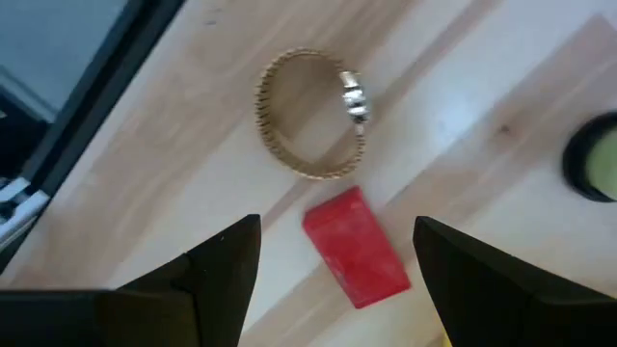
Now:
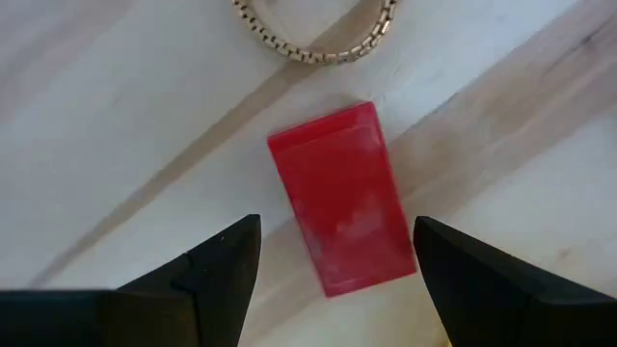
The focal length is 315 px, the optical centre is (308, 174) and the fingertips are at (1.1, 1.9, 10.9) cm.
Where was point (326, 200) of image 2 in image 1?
[341, 255]
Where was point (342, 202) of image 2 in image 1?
[351, 255]
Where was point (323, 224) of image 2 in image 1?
[342, 269]
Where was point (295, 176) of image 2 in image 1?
[320, 243]
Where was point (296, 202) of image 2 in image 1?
[325, 256]
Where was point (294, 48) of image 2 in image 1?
[305, 173]
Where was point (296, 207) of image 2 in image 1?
[326, 259]
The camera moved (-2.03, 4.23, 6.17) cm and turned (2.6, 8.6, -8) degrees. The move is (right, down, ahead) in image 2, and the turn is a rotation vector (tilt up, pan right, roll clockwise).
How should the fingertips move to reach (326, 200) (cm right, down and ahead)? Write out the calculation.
In image 1: (341, 255)
Lens distortion: small
With the camera's turn undone = (341, 255) rotated by (-2.6, -8.6, 8) degrees = (281, 271)
Disparity in y = 271 − 200 = 71 px
Pixels from centre = 271 − 174 = 97 px
Depth = (focal length × move down − pixels from centre × move ahead) / disparity = (315 × 4.23 − 97 × 6.17) / 71 = (1332.45 − 598.49) / 71 = 733.96 / 71 = 10.3 cm
Right of the camera = (x − centre x) × depth / focal length = (326 − 308) × 10.3 / 315 = 0.6 cm
Down from the camera = (y − centre y) × depth / focal length = (200 − 174) × 10.3 / 315 = 0.9 cm
From the fingertips = (right, down, depth) − fingertips = (0.6, 0.9, 10.3) − (1.1, 1.9, 10.9) = (-0.5, -1.0, -0.6) cm
Between the fingers? maybe
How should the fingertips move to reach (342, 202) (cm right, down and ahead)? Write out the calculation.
In image 1: (351, 255)
Lens distortion: small
With the camera's turn undone = (351, 255) rotated by (-2.6, -8.6, 8) degrees = (291, 272)
Disparity in y = 272 − 202 = 70 px
Pixels from centre = 272 − 174 = 98 px
Depth = (focal length × move down − pixels from centre × move ahead) / disparity = (315 × 4.23 − 98 × 6.17) / 70 = (1332.45 − 604.66) / 70 = 727.79 / 70 = 10.4 cm
Right of the camera = (x − centre x) × depth / focal length = (342 − 308) × 10.4 / 315 = 1.1 cm
Down from the camera = (y − centre y) × depth / focal length = (202 − 174) × 10.4 / 315 = 0.9 cm
From the fingertips = (right, down, depth) − fingertips = (1.1, 0.9, 10.4) − (1.1, 1.9, 10.9) = (0.0, -1.0, -0.5) cm
Between the fingers? maybe
